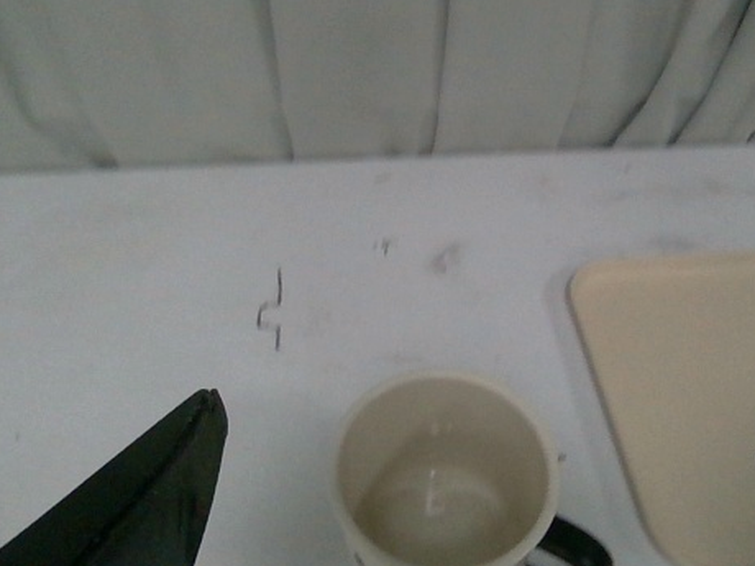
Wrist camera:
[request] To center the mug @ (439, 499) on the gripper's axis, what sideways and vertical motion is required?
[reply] It's 0.002 m to the right and 0.214 m down.
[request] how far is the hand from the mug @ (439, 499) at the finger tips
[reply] 0.265 m, roughly.
